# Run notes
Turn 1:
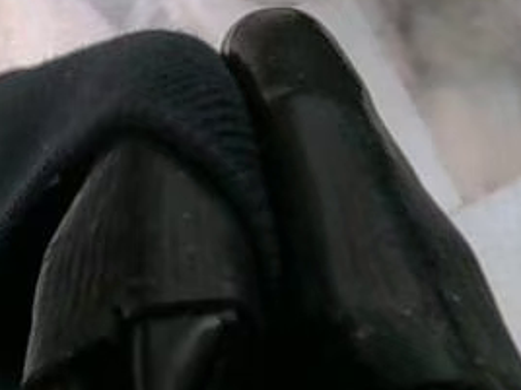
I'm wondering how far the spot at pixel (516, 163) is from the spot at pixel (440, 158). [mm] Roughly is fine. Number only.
91
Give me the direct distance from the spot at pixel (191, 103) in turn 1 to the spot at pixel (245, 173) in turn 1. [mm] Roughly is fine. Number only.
8
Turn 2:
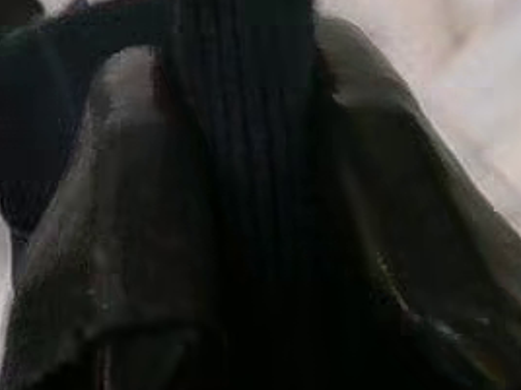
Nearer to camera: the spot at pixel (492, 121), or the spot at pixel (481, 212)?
spot at pixel (481, 212)
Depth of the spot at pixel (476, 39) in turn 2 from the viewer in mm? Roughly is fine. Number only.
846
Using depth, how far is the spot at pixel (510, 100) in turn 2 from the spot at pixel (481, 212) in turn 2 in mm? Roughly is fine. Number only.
824
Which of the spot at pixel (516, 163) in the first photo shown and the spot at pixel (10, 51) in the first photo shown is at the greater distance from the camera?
spot at pixel (516, 163) in the first photo shown
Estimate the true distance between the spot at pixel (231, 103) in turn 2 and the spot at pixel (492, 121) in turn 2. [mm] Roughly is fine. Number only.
816
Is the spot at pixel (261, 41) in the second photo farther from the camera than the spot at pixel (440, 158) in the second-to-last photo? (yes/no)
No.
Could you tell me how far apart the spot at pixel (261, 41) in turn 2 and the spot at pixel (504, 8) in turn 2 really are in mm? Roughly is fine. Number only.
841
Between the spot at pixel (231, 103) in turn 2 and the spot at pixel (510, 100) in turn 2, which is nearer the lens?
spot at pixel (231, 103) in turn 2
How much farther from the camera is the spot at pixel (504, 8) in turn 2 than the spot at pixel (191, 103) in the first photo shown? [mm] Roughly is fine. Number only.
785
